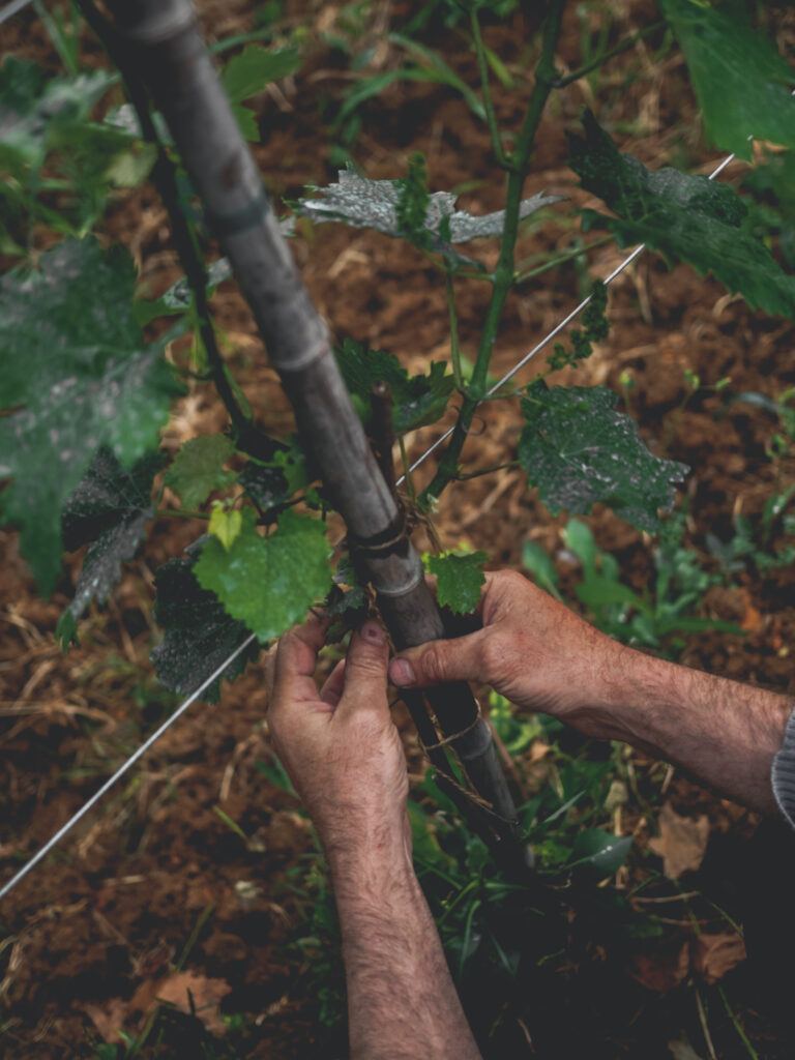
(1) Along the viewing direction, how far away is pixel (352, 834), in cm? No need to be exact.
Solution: approximately 87 centimetres
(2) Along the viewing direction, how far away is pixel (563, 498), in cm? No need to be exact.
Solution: approximately 74 centimetres
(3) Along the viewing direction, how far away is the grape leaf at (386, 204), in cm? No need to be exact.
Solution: approximately 74 centimetres
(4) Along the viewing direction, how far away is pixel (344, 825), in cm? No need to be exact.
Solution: approximately 87 centimetres
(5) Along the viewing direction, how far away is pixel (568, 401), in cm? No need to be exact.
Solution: approximately 78 centimetres
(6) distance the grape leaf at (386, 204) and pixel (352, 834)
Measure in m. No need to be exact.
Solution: approximately 0.53 metres
